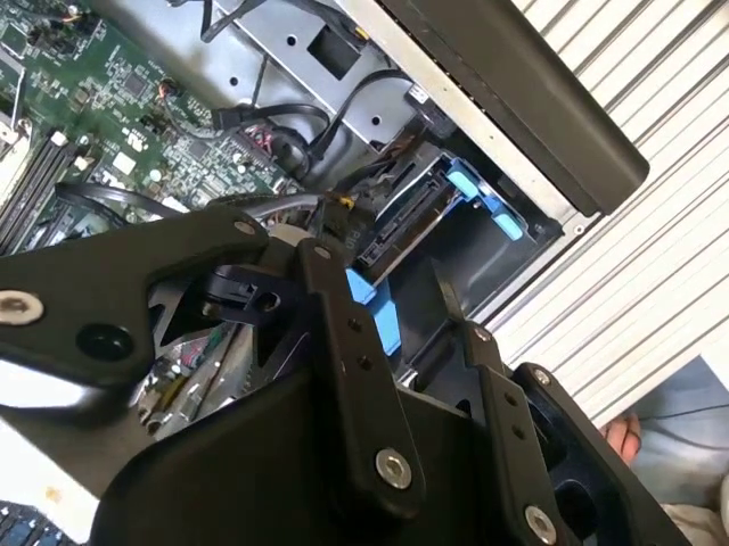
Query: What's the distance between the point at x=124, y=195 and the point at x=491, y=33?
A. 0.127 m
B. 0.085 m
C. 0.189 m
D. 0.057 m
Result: C
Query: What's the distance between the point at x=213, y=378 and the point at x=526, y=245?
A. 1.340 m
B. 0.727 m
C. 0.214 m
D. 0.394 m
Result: C
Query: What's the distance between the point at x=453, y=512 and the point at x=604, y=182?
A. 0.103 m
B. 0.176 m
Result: B
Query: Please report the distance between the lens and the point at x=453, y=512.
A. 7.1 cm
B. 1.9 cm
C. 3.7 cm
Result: A
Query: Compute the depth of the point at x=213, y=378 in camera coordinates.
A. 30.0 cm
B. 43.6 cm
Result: A
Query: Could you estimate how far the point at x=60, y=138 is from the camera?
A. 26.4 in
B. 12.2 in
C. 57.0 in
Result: B
